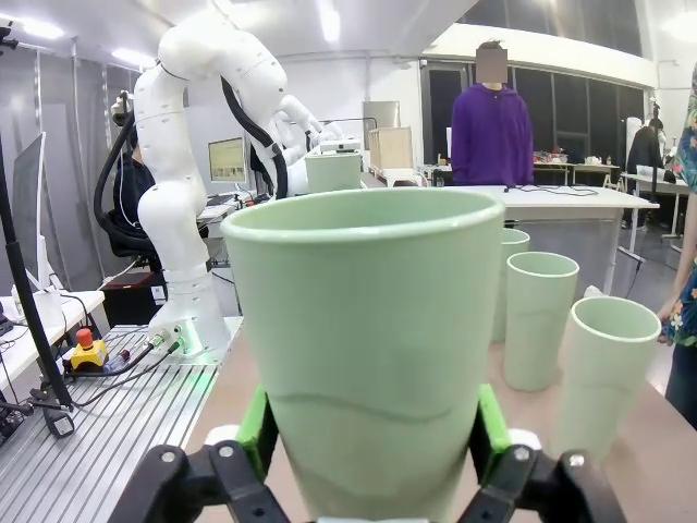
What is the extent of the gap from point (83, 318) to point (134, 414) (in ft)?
1.45

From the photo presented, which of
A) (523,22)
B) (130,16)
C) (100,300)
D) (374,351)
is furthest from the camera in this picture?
(523,22)

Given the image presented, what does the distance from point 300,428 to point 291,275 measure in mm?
44

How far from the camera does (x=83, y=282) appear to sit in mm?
3286

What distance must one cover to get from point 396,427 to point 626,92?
811.6 centimetres

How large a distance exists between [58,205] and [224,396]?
3.57 meters

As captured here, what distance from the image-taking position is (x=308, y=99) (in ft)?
17.93

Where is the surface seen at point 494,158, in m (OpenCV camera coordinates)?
(0.877, -0.703, 2.155)

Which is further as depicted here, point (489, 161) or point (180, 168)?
point (489, 161)

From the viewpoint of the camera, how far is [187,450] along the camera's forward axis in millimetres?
385

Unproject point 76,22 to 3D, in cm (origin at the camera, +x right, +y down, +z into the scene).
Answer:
(-251.4, -234.4, 241.5)

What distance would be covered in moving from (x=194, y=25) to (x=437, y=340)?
2.560ft

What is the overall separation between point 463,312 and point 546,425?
0.40m

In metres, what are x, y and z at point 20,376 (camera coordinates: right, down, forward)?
(-0.774, 0.237, 0.664)

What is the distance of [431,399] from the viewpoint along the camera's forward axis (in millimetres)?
84

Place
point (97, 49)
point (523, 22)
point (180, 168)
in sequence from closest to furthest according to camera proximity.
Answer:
point (180, 168)
point (97, 49)
point (523, 22)

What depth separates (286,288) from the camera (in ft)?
0.24

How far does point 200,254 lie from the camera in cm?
83.1

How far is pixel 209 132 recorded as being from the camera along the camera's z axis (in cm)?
505.7

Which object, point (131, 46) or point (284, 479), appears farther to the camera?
point (131, 46)

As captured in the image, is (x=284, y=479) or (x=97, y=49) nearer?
(x=284, y=479)

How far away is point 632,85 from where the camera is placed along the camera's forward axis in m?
5.30

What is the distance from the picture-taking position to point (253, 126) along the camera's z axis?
721 millimetres
